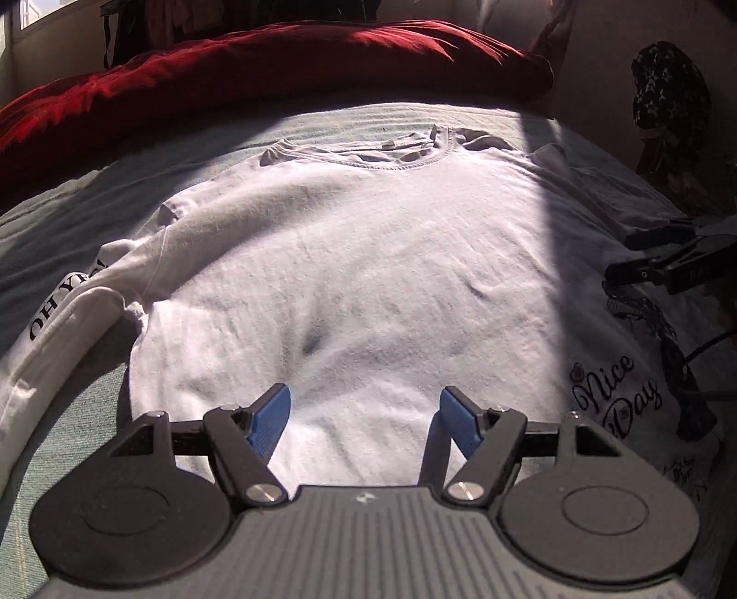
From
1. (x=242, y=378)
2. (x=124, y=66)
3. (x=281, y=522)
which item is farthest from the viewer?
(x=124, y=66)

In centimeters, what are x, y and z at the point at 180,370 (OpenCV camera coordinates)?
(-9.1, 3.0, 15.0)

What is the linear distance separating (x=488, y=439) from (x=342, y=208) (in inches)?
8.30

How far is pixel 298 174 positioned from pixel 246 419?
0.728 ft

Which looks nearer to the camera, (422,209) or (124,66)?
(422,209)

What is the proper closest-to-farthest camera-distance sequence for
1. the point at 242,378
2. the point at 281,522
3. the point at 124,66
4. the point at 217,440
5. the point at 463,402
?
1. the point at 281,522
2. the point at 217,440
3. the point at 463,402
4. the point at 242,378
5. the point at 124,66

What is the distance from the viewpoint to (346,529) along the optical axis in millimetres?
50

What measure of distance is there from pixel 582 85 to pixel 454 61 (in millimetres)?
1316

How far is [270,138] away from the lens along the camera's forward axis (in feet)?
1.18

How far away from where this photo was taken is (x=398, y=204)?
0.26 metres

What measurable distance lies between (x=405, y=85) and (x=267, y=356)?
597mm

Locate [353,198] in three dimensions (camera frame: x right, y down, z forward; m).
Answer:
(-0.008, -0.088, 0.263)

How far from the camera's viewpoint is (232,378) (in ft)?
0.50

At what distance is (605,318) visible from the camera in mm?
195

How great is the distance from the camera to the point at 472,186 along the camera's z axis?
0.29m

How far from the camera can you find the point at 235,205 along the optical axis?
0.698 ft

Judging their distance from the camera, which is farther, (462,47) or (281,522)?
(462,47)

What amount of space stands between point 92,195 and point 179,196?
15.7cm

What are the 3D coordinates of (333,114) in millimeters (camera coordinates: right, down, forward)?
(-43, -273, 423)

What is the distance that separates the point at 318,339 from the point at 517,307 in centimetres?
12.0

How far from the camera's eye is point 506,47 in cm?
61.9

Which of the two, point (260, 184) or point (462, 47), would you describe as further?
point (462, 47)

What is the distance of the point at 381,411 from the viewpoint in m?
0.15
